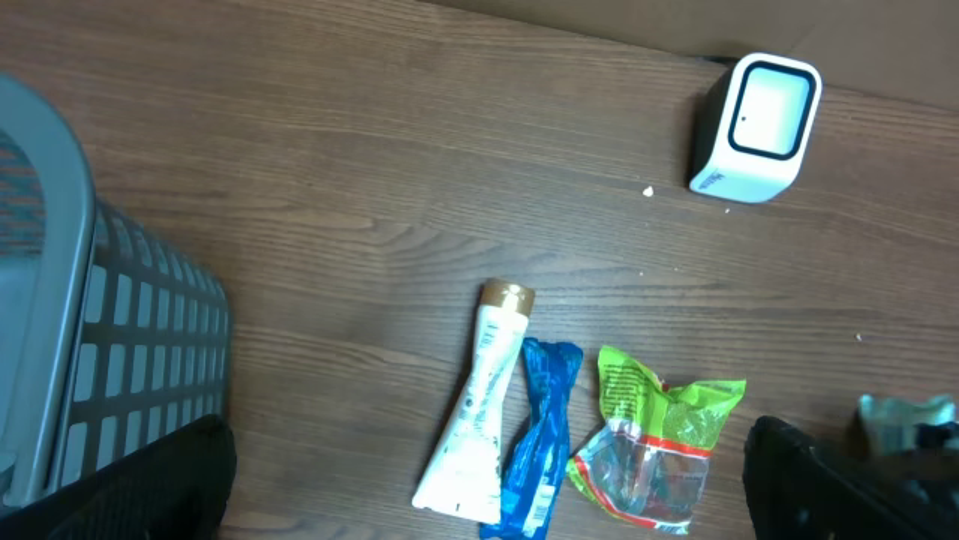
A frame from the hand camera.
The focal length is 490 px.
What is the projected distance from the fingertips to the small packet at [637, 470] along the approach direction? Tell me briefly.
Looks like 0.232 m.
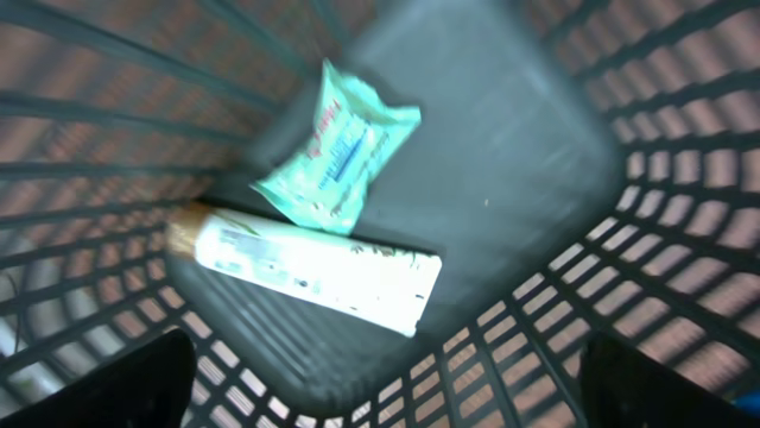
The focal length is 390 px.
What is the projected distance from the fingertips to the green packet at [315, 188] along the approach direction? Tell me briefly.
Looks like 0.198 m.
